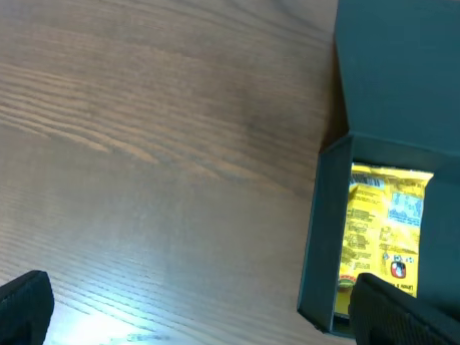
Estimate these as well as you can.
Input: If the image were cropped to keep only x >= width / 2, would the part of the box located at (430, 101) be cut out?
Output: No.
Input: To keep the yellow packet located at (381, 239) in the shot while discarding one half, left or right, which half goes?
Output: Left.
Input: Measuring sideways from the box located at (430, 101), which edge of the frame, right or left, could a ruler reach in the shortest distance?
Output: Right.
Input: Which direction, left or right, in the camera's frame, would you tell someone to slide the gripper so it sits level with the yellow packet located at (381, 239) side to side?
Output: Right.
